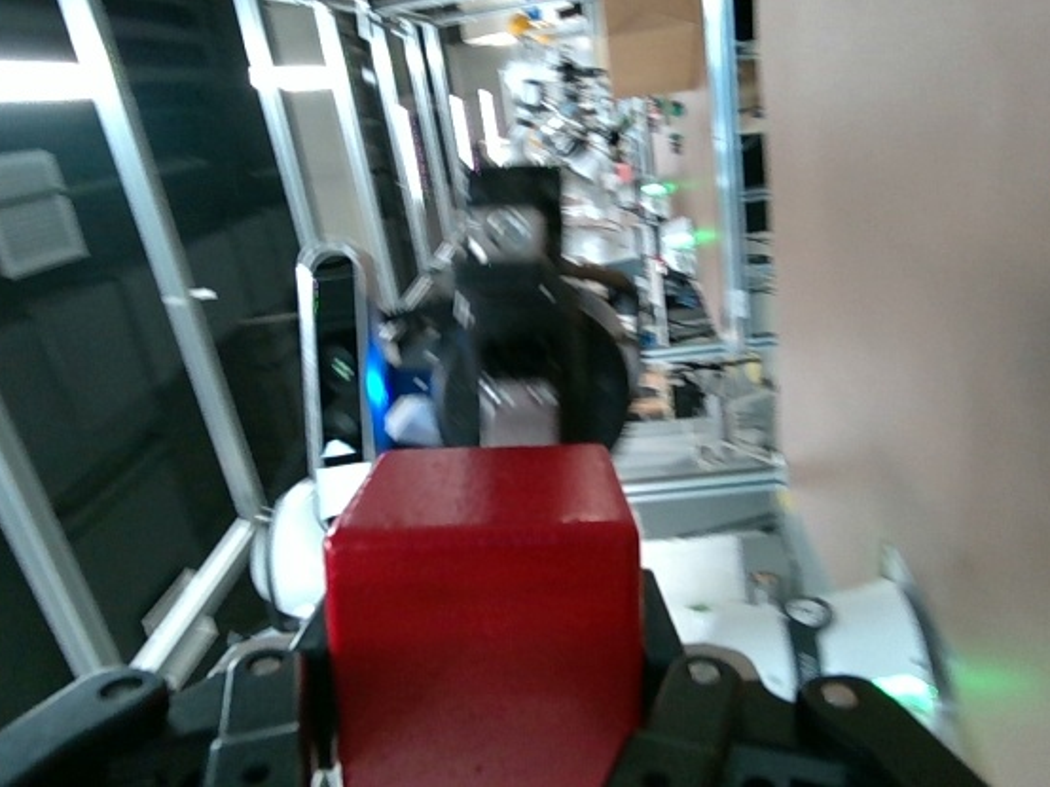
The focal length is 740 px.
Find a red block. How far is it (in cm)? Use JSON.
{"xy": [482, 602], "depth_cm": 11.9}
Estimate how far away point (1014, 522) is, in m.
0.58
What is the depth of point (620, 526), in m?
0.12
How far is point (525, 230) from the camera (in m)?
0.26
